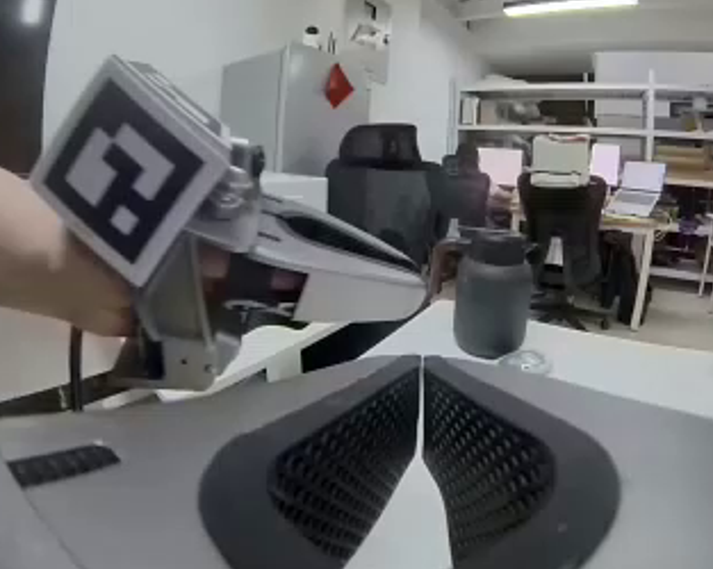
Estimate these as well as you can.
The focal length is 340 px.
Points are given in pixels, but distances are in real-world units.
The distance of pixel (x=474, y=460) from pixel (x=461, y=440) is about 7 mm.
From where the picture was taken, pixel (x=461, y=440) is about 101 mm away.
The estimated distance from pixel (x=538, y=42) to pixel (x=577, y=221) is 2654 mm.
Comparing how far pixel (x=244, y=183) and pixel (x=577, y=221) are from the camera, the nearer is pixel (x=244, y=183).
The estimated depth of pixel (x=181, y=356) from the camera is 160 mm.
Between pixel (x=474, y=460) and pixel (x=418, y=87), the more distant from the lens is pixel (x=418, y=87).
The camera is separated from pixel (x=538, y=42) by 2725 mm.
